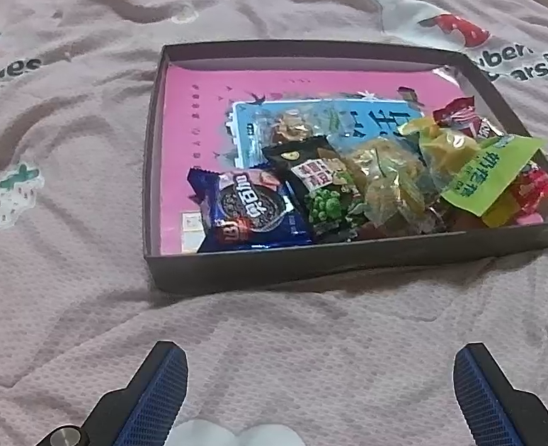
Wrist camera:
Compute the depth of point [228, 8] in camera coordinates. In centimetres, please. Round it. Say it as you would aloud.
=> Forty-five centimetres.
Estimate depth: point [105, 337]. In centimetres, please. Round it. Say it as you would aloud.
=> Twenty-two centimetres.
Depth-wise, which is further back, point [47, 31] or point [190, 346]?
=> Point [47, 31].
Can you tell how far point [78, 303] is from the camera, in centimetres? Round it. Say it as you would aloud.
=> Twenty-three centimetres.
